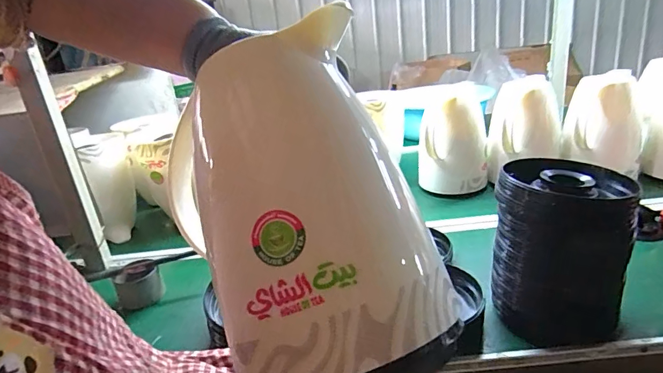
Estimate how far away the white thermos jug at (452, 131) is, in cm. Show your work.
Edges: (453, 84), (453, 195)
Actual size ≈ 26.6 cm
Size in pixels = 195 - 84 = 111 px
Focal length ≈ 420 px
Depth = focal length × actual size / size in pixels = 420 × 26.6 / 111 = 100.6 cm
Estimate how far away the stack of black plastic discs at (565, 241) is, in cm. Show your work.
Edges: (565, 159), (565, 346)
Actual size ≈ 24.9 cm
Size in pixels = 346 - 159 = 187 px
Depth = focal length × actual size / size in pixels = 420 × 24.9 / 187 = 55.9 cm
